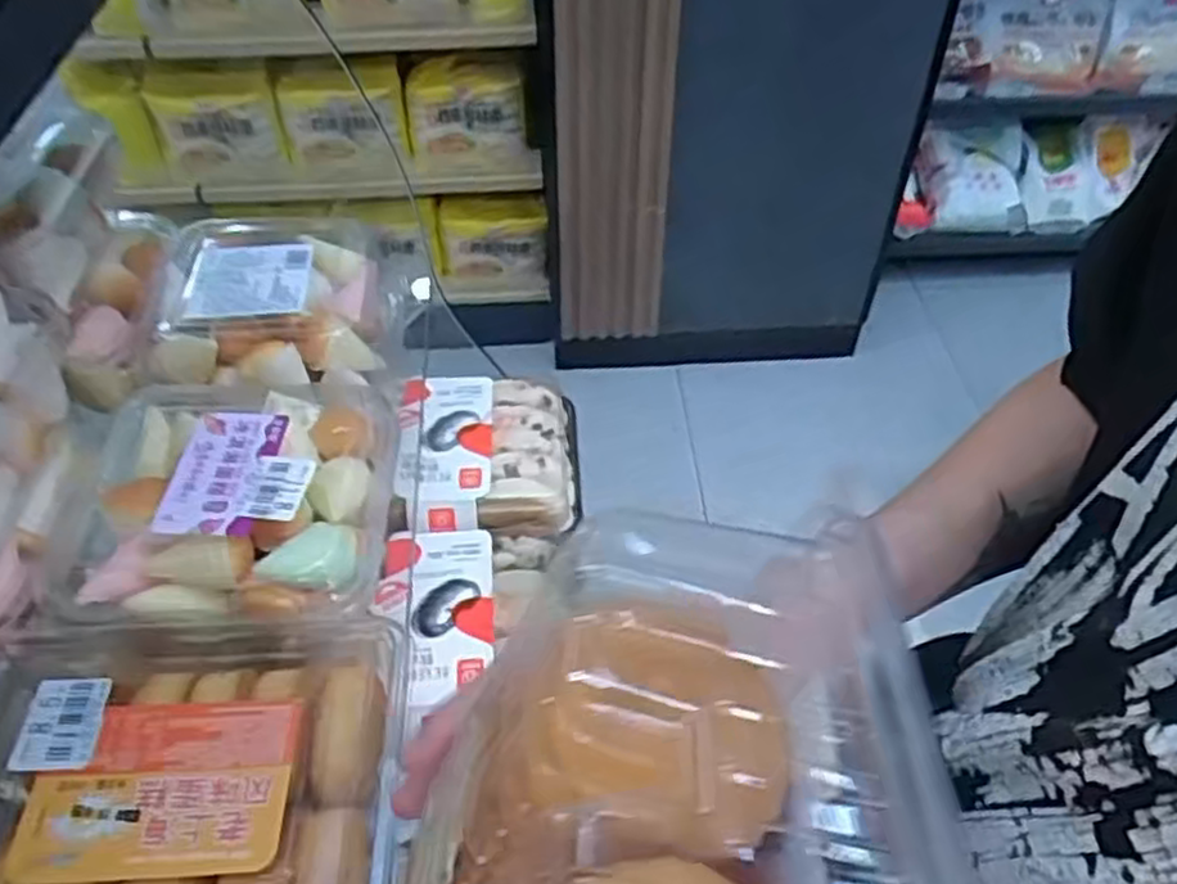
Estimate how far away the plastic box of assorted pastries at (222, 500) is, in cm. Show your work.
Edges: (52, 528), (385, 526)
Physical size ≈ 17.0 cm
Size in the image = √((385 − 52)² + (528 − 526)²) = 333 px
Focal length ≈ 910 px
Distance from the camera = focal length × physical size ÷ size in the image = 910 × 17.0 ÷ 333 = 46.5 cm
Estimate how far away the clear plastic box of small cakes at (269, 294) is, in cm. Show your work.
Edges: (157, 302), (391, 302)
Physical size ≈ 14.5 cm
Size in the image = 391 − 157 = 234 px
Distance from the camera = focal length × physical size ÷ size in the image = 910 × 14.5 ÷ 234 = 56.4 cm
